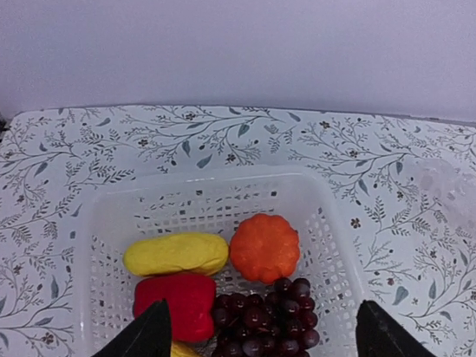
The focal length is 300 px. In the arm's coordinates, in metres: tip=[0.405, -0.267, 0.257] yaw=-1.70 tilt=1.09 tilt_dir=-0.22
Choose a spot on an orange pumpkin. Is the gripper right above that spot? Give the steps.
Orange pumpkin: pixel (264, 253)
Going straight down, the gripper lands at: (230, 341)
Error right in the picture ≈ 0.032 m
Error up in the picture ≈ 0.093 m
Picture right, in the arm's axes = (cos(yaw), sin(yaw)) = (cos(-1.70), sin(-1.70)) = (-0.129, -0.992)
Picture up, in the arm's axes = (-sin(yaw), cos(yaw)) = (0.992, -0.129)
Move = error right × picture right + error up × picture up = 0.032 × (-0.129, -0.992) + 0.093 × (0.992, -0.129) = (0.088, -0.044) m
Target = tip + move = (0.405, -0.267) + (0.088, -0.044) = (0.493, -0.311) m
Distance to move = √(0.088² + (-0.044)²) = 0.098 m
Lined up (within 0.02 m)? 0.098 ≥ 0.02, so no
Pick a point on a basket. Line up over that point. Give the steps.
Basket: pixel (211, 201)
Going straight down, the gripper lands at: (230, 341)
Error right in the picture ≈ -0.029 m
Error up in the picture ≈ 0.143 m
Picture right, in the arm's axes = (cos(yaw), sin(yaw)) = (cos(-1.70), sin(-1.70)) = (-0.129, -0.992)
Picture up, in the arm's axes = (-sin(yaw), cos(yaw)) = (0.992, -0.129)
Move = error right × picture right + error up × picture up = -0.029 × (-0.129, -0.992) + 0.143 × (0.992, -0.129) = (0.146, 0.010) m
Target = tip + move = (0.405, -0.267) + (0.146, 0.010) = (0.551, -0.257) m
Distance to move = √(0.146² + 0.010²) = 0.146 m
Lined up before the move (within 0.02 m)? 0.146 ≥ 0.02, so no
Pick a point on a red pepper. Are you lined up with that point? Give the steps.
Red pepper: pixel (188, 292)
Going straight down, the gripper lands at: (230, 341)
Error right in the picture ≈ -0.043 m
Error up in the picture ≈ 0.044 m
Picture right, in the arm's axes = (cos(yaw), sin(yaw)) = (cos(-1.70), sin(-1.70)) = (-0.129, -0.992)
Picture up, in the arm's axes = (-sin(yaw), cos(yaw)) = (0.992, -0.129)
Move = error right × picture right + error up × picture up = -0.043 × (-0.129, -0.992) + 0.044 × (0.992, -0.129) = (0.049, 0.037) m
Target = tip + move = (0.405, -0.267) + (0.049, 0.037) = (0.454, -0.230) m
Distance to move = √(0.049² + 0.037²) = 0.061 m
Lined up (within 0.02 m)? 0.061 ≥ 0.02, so no
